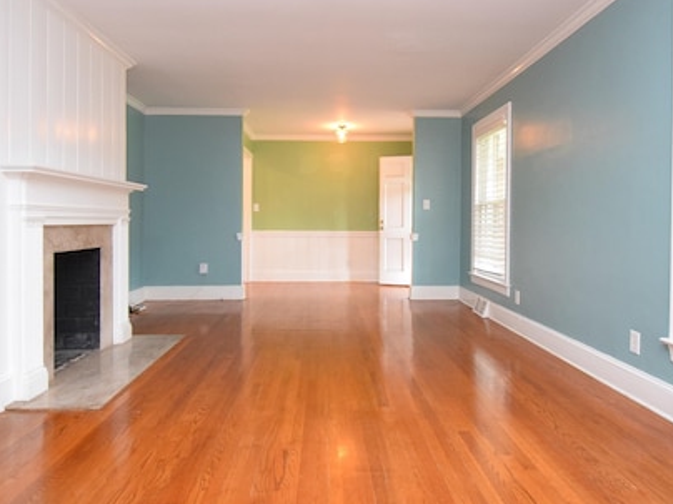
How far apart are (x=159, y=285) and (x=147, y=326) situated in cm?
164

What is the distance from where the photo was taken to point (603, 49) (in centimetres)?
320

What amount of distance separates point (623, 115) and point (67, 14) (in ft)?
11.4

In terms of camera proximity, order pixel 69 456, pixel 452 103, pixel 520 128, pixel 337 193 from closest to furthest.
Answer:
pixel 69 456
pixel 520 128
pixel 452 103
pixel 337 193

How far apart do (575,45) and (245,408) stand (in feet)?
10.5

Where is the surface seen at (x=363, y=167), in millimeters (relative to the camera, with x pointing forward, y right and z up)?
(8530, 450, 1402)

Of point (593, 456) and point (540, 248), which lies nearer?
point (593, 456)

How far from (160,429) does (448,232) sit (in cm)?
480

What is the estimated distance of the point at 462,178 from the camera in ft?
21.3

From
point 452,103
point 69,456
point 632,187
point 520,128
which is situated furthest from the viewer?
point 452,103

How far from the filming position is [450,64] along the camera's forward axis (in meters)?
4.52

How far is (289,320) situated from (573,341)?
106 inches

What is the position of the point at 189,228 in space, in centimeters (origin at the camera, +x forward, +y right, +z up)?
(643, -183, 29)

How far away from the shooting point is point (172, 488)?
1.93 meters

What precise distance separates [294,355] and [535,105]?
280 centimetres

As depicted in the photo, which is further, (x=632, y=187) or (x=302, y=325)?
(x=302, y=325)

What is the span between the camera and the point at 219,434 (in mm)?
2413

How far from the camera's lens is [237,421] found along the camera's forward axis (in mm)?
2574

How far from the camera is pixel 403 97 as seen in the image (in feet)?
18.8

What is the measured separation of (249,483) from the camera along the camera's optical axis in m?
1.97

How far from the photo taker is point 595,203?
10.9ft

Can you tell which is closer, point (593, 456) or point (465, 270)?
point (593, 456)

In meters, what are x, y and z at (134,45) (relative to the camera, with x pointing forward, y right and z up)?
(4.03, -1.59, 1.63)
